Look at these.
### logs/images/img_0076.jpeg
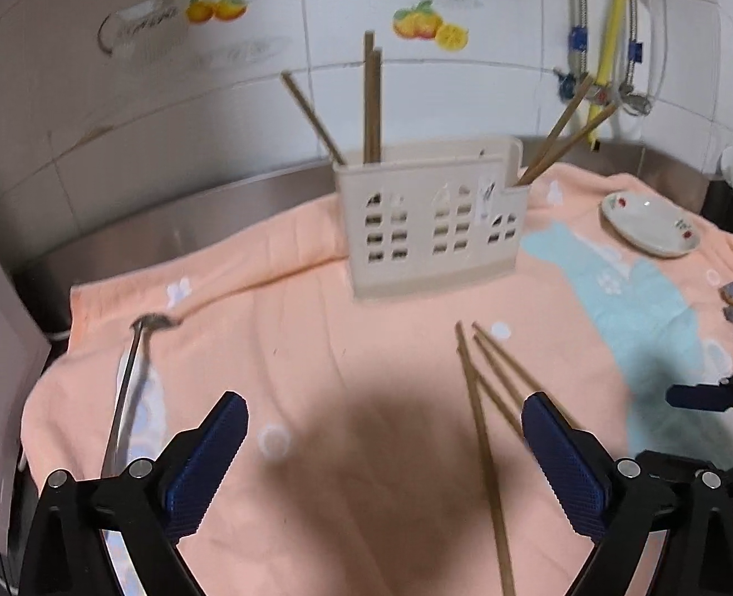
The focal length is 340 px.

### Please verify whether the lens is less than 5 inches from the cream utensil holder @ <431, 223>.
no

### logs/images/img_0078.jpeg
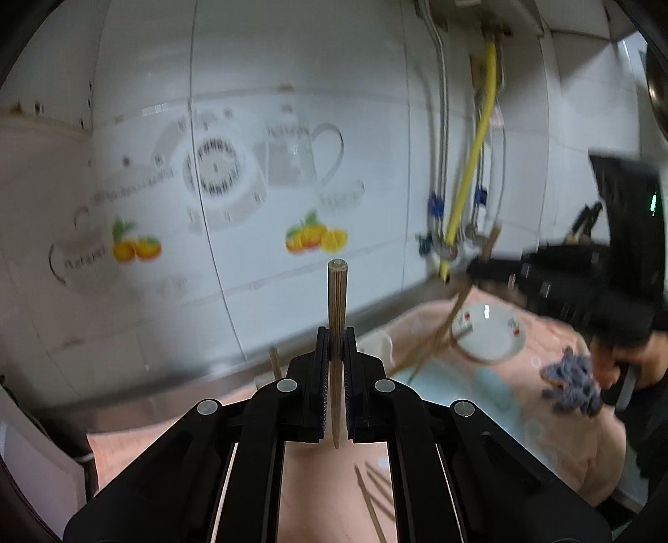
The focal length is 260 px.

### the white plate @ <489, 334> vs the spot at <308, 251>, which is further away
The white plate @ <489, 334> is deeper.

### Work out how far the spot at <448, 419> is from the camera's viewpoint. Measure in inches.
Its depth is about 2.5 inches.

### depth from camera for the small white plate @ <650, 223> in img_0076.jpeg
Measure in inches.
It's roughly 16.5 inches from the lens.

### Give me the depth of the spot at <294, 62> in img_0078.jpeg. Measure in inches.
The depth is 9.5 inches.

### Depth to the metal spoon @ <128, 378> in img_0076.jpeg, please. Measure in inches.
9.9 inches.

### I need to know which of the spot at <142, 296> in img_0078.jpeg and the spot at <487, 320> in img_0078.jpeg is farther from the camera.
The spot at <487, 320> in img_0078.jpeg is further away.

